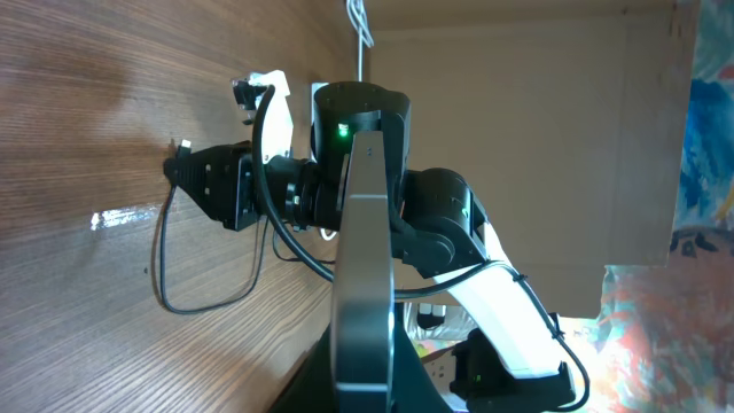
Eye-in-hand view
the spot at pixel 36,389 further than 50 cm from cam
Write 1 for yes and 0 for no.
=> 0
How far does the spot at pixel 283,135 sit from the spot at pixel 36,389? Roughly is fine.
=> about 26 cm
How big is the depth gap between the spot at pixel 685,267 and the spot at pixel 570,378? Roughly is fine.
=> about 186 cm
